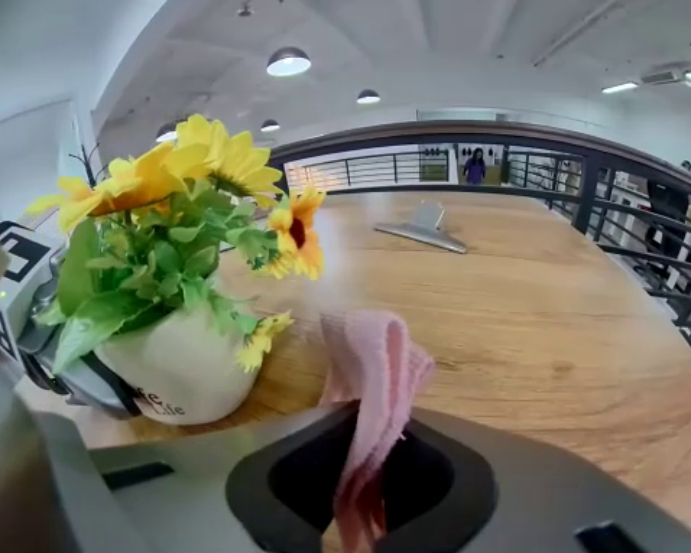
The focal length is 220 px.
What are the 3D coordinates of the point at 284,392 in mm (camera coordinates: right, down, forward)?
(-44, 78, 138)

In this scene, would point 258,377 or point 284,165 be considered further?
point 284,165

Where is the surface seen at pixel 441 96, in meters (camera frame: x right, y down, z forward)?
(2.175, -4.451, 4.243)

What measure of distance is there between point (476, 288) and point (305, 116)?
646.2 centimetres

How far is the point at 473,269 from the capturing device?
0.231 m

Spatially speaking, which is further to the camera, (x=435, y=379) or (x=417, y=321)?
(x=417, y=321)

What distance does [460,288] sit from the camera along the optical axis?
0.675 feet

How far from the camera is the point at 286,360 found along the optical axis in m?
0.163

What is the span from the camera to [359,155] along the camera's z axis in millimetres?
5523

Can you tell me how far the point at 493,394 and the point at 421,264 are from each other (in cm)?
17.4

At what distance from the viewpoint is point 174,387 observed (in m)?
0.106

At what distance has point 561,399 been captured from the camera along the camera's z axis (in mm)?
88

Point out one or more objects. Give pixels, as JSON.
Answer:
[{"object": "small yellow bloom", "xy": [263, 338]}, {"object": "pink cloth", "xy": [375, 366]}]

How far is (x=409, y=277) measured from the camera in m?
0.235

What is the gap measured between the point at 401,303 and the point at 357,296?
0.045 metres

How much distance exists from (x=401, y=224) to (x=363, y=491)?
0.373 meters

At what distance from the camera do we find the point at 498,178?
448.4 cm

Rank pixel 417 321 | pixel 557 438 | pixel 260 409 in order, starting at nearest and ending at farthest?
1. pixel 557 438
2. pixel 260 409
3. pixel 417 321
